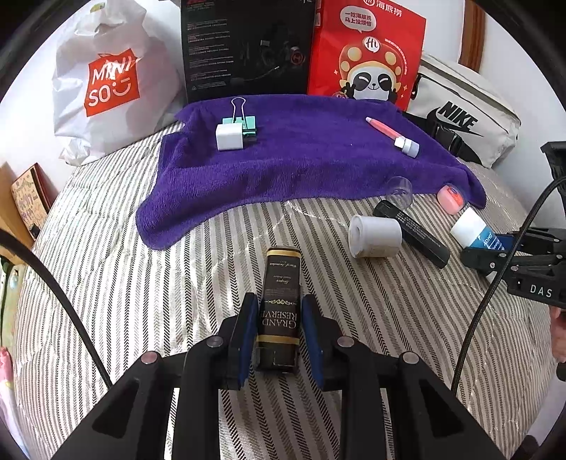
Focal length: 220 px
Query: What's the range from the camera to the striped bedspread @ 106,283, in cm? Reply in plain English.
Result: I'd estimate 12.6cm.
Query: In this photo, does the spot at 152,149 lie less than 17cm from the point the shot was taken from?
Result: No
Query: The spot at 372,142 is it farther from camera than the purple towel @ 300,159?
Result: Yes
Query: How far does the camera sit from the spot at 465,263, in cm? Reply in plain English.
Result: Roughly 14.6cm.
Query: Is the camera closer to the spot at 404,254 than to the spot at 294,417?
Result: No
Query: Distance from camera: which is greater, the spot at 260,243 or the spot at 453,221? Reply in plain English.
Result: That's the spot at 453,221.
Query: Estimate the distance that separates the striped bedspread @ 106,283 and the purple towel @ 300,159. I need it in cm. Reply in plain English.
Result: About 17.9cm, straight-line.
